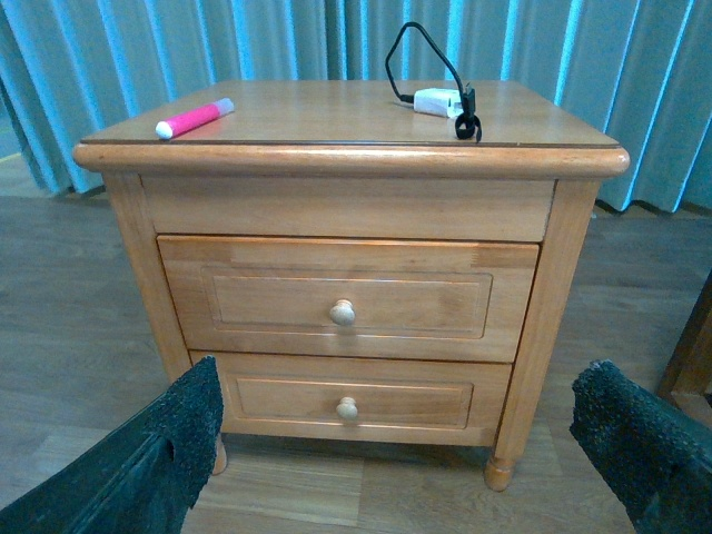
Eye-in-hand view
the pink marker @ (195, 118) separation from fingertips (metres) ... 0.40
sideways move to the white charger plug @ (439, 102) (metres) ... right by 0.08
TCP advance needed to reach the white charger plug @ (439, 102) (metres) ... 0.41
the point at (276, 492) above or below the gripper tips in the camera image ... below
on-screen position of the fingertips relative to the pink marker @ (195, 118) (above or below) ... below
